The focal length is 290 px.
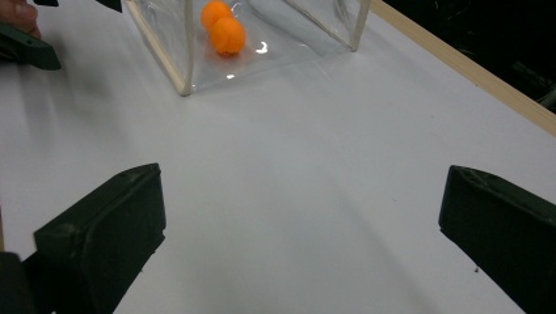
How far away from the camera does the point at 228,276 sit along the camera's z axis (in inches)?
7.38

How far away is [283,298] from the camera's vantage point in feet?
0.602

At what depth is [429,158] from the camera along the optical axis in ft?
0.904

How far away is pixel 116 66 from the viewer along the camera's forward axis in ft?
0.976

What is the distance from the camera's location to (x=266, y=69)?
1.072ft

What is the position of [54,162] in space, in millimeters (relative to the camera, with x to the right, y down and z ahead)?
(-173, 4, 220)

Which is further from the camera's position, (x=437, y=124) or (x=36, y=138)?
(x=437, y=124)

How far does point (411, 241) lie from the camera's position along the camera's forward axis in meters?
0.220

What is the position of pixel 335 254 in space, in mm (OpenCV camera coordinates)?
(42, 70, 206)

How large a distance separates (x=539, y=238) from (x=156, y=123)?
0.262 m

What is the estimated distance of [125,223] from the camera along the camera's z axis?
0.220 ft

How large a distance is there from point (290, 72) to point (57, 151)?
0.238 meters

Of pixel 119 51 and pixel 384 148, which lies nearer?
pixel 384 148

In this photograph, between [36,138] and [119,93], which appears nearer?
[36,138]

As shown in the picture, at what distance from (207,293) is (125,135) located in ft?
0.500

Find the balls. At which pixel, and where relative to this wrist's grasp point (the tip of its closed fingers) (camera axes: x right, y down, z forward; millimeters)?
[227,37], offset (-63, -141, 199)

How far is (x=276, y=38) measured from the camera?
0.369 m

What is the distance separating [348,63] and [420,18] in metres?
1.401
